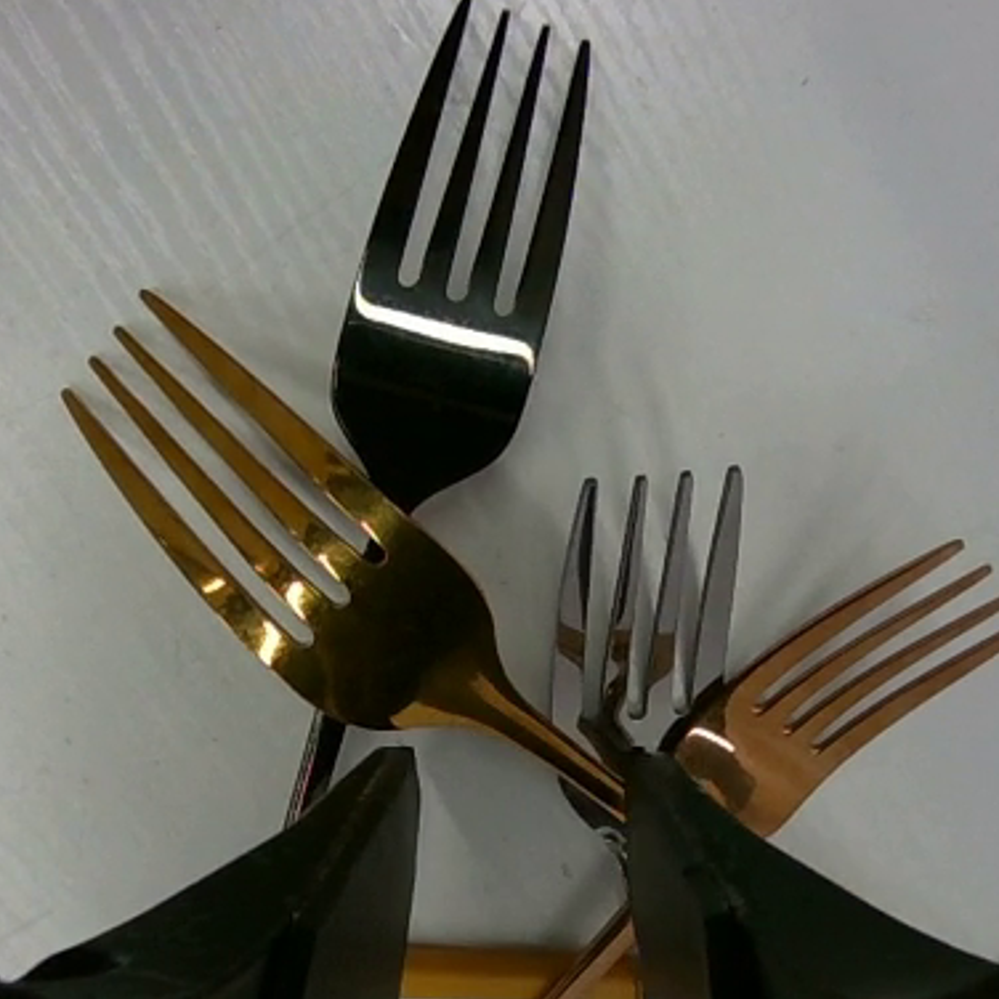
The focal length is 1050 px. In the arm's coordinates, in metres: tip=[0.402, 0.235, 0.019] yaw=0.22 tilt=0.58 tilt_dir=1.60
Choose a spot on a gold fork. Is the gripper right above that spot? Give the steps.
Gold fork: at (397, 623)
Spot straight below the gripper: (507, 737)
Gap right in the image ≈ -0.016 m
Gap up in the image ≈ 0.025 m
Image right, in the arm's axes = (cos(yaw), sin(yaw)) = (cos(0.22), sin(0.22)) = (0.976, 0.218)
Image up, in the arm's axes = (-sin(yaw), cos(yaw)) = (-0.218, 0.976)
Move = gap right * image right + gap up * image up = -0.016 * (0.976, 0.218) + 0.025 * (-0.218, 0.976) = (-0.021, 0.021) m
Goal = tip + move = (0.402, 0.235) + (-0.021, 0.021) = (0.381, 0.256) m
Length of the move = sqrt((-0.021)^2 + 0.021^2) = 0.030 m
Lined up (within 0.02 m)? 0.030 >= 0.02, so no
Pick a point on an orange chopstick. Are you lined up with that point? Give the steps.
Orange chopstick: at (476, 979)
Spot straight below the gripper: (507, 737)
Gap right in the image ≈ -0.006 m
Gap up in the image ≈ -0.041 m
Image right, in the arm's axes = (cos(yaw), sin(yaw)) = (cos(0.22), sin(0.22)) = (0.976, 0.218)
Image up, in the arm's axes = (-sin(yaw), cos(yaw)) = (-0.218, 0.976)
Move = gap right * image right + gap up * image up = -0.006 * (0.976, 0.218) + (-0.041) * (-0.218, 0.976) = (0.003, -0.041) m
Goal = tip + move = (0.402, 0.235) + (0.003, -0.041) = (0.405, 0.194) m
Length of the move = sqrt(0.003^2 + (-0.041)^2) = 0.041 m
Lined up (within 0.02 m)? 0.041 >= 0.02, so no
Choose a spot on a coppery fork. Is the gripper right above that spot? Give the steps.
Coppery fork: at (846, 678)
Spot straight below the gripper: (507, 737)
Gap right in the image ≈ 0.053 m
Gap up in the image ≈ 0.008 m
Image right, in the arm's axes = (cos(yaw), sin(yaw)) = (cos(0.22), sin(0.22)) = (0.976, 0.218)
Image up, in the arm's axes = (-sin(yaw), cos(yaw)) = (-0.218, 0.976)
Move = gap right * image right + gap up * image up = 0.053 * (0.976, 0.218) + 0.008 * (-0.218, 0.976) = (0.050, 0.019) m
Goal = tip + move = (0.402, 0.235) + (0.050, 0.019) = (0.452, 0.254) m
Length of the move = sqrt(0.050^2 + 0.019^2) = 0.053 m
Lined up (within 0.02 m)? 0.053 >= 0.02, so no
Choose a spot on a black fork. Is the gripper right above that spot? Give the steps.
Black fork: at (450, 296)
Spot straight below the gripper: (507, 737)
Gap right in the image ≈ -0.008 m
Gap up in the image ≈ 0.065 m
Image right, in the arm's axes = (cos(yaw), sin(yaw)) = (cos(0.22), sin(0.22)) = (0.976, 0.218)
Image up, in the arm's axes = (-sin(yaw), cos(yaw)) = (-0.218, 0.976)
Move = gap right * image right + gap up * image up = -0.008 * (0.976, 0.218) + 0.065 * (-0.218, 0.976) = (-0.022, 0.062) m
Goal = tip + move = (0.402, 0.235) + (-0.022, 0.062) = (0.380, 0.297) m
Length of the move = sqrt((-0.022)^2 + 0.062^2) = 0.066 m
Lined up (within 0.02 m)? 0.066 >= 0.02, so no
